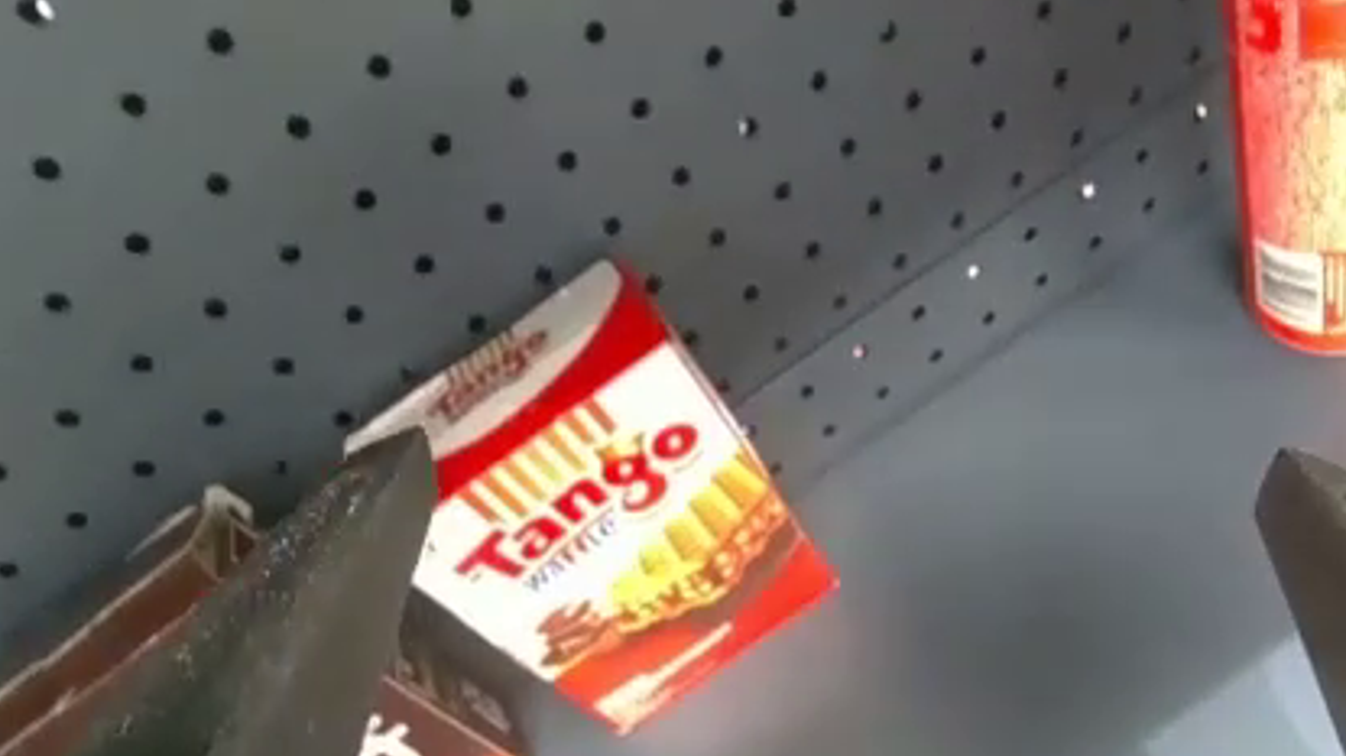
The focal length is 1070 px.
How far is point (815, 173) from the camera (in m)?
0.334
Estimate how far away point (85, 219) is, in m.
0.254
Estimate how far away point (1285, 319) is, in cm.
35.6
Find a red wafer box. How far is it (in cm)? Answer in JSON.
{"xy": [621, 556], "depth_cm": 33.2}
